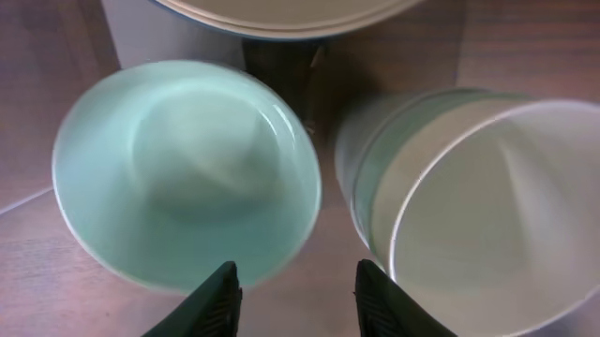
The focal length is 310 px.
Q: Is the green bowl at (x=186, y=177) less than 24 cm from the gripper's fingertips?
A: yes
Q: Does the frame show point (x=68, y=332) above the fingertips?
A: no
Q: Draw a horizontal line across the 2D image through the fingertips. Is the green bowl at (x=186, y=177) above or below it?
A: above
